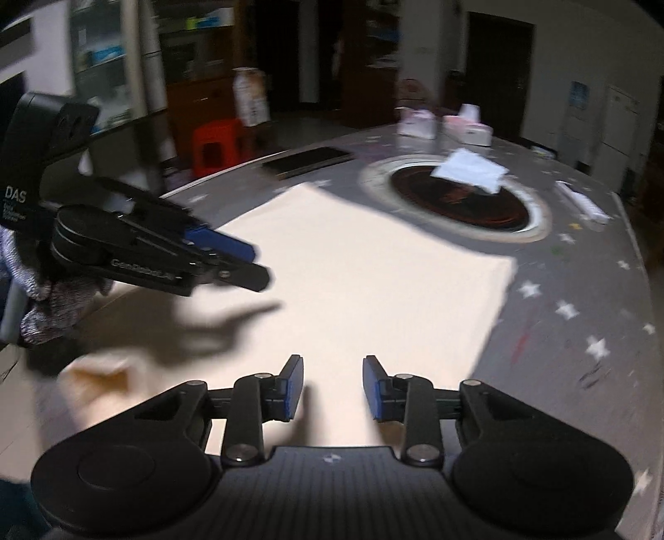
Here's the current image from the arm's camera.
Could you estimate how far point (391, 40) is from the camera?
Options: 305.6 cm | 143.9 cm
305.6 cm
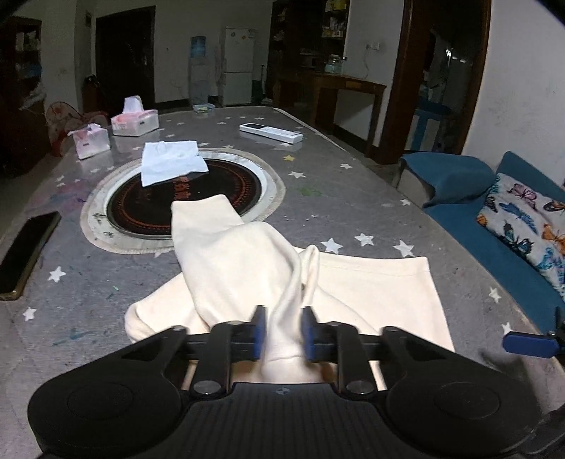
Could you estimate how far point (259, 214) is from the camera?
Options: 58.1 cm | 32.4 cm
32.4 cm
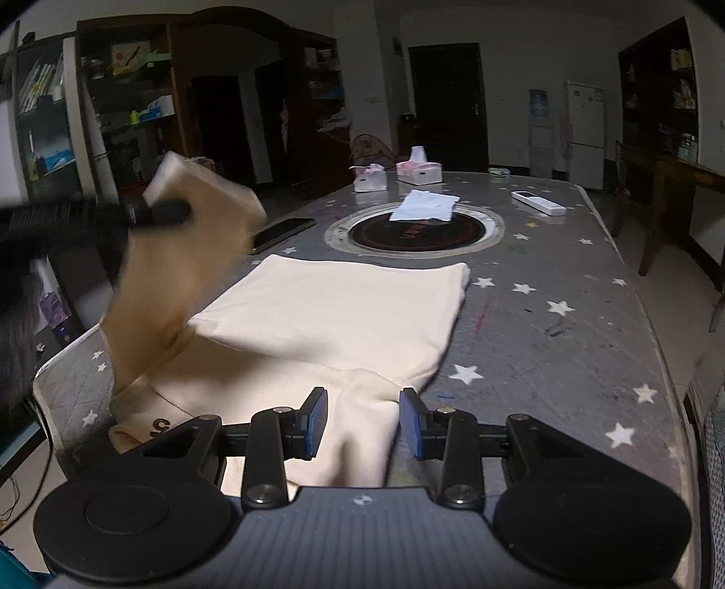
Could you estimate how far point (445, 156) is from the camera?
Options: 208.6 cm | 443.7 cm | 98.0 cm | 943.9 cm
443.7 cm
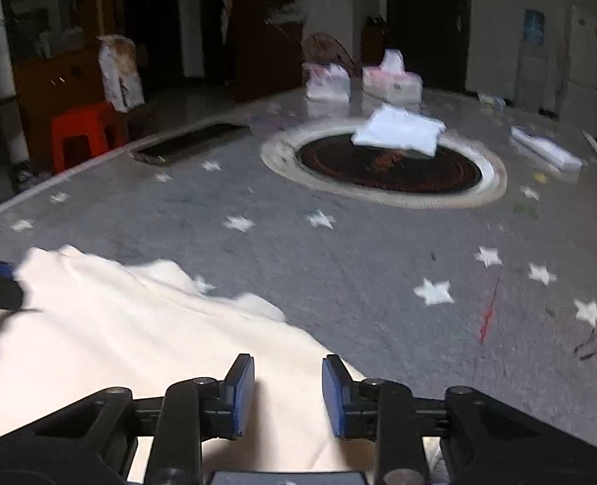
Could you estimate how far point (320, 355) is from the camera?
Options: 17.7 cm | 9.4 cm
17.7 cm
